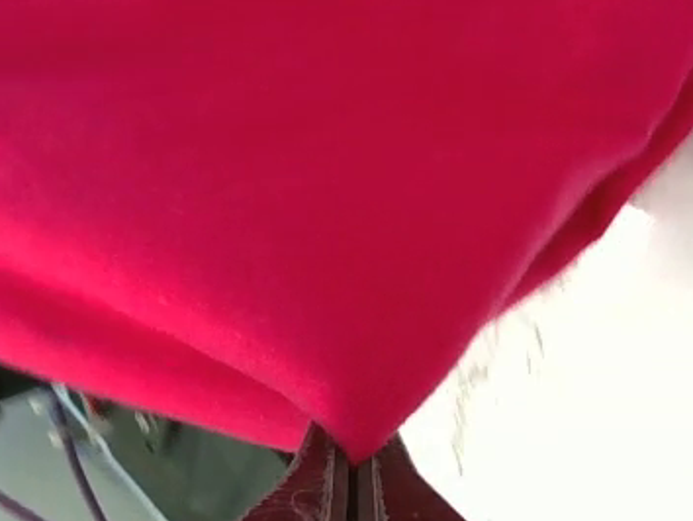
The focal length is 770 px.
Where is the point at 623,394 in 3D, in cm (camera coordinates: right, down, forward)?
(8.8, 4.3, 23.9)

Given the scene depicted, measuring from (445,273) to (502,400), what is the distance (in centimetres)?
13.2

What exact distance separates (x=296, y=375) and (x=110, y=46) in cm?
9.0

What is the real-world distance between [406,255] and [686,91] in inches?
3.91

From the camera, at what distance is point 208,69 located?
0.180 metres

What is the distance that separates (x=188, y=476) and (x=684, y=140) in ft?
1.058

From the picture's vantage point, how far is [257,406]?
15.5cm

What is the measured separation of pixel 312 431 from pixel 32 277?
82 millimetres

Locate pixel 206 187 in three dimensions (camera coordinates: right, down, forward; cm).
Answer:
(-2.9, -1.5, 16.3)

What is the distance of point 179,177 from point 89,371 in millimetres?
49

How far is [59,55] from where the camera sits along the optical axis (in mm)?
174

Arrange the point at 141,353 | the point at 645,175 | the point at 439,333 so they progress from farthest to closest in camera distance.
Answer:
the point at 645,175, the point at 141,353, the point at 439,333

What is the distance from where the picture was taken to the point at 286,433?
0.150m

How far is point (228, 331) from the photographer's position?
0.488 ft

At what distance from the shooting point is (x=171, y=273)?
0.156m

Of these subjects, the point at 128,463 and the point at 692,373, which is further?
the point at 128,463

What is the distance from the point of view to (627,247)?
22.8cm

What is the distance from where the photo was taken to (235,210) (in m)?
0.160

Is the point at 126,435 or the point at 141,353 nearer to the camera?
the point at 141,353

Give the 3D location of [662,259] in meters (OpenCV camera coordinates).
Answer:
(0.092, 0.000, 0.222)

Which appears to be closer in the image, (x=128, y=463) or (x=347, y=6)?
(x=347, y=6)

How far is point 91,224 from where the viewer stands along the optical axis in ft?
0.534

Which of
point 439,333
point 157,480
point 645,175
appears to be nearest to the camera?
point 439,333
